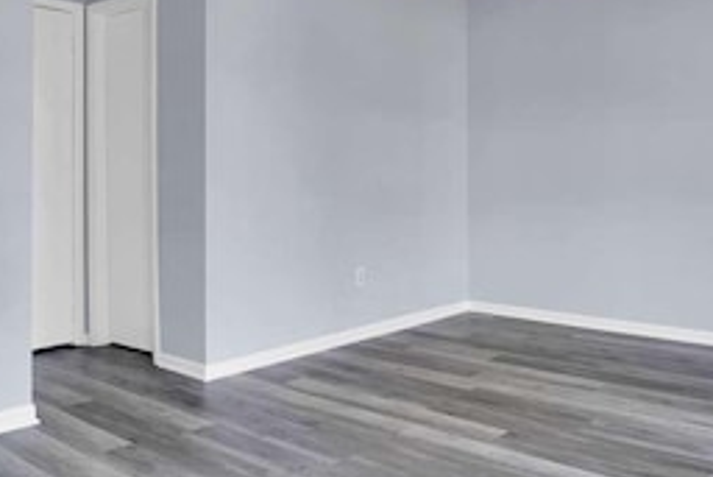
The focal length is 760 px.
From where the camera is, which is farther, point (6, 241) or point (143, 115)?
point (143, 115)

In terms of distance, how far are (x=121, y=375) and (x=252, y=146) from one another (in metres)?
1.49

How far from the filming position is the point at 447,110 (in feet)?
19.5

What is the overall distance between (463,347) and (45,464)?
2696 mm

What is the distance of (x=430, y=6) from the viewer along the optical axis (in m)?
5.72

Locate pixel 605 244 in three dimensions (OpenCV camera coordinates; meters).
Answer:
(1.79, 0.02, 5.43)

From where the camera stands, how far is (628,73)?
17.1 ft

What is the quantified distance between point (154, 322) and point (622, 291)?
124 inches

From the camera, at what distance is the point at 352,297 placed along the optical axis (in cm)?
520

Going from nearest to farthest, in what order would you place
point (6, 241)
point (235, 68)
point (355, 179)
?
point (6, 241), point (235, 68), point (355, 179)

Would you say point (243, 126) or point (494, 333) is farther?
point (494, 333)

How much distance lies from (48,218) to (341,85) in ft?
6.78

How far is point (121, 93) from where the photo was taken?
15.9ft

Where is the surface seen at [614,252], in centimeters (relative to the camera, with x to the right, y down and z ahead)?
(183, 8, 539)

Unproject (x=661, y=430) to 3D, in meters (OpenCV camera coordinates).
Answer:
(1.37, 0.84, 3.46)

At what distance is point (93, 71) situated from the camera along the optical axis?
4.97 metres

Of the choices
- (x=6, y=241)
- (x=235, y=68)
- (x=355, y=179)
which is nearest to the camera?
(x=6, y=241)

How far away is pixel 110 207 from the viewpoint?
505cm

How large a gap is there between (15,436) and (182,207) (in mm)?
1463

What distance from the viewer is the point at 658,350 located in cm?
492

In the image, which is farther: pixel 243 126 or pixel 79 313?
pixel 79 313

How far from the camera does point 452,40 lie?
5.96m

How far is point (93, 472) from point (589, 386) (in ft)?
8.23
